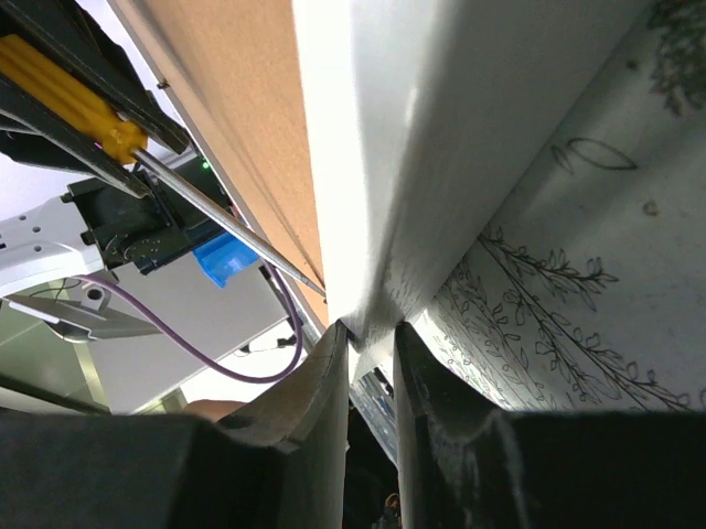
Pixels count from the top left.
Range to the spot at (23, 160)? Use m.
0.204 m
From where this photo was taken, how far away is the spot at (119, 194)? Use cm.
46.7 cm
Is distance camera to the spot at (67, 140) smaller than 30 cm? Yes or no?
yes
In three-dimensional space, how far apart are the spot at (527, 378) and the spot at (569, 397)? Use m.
0.014 m
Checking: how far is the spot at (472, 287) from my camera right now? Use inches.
4.2 in
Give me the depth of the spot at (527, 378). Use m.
0.109 m
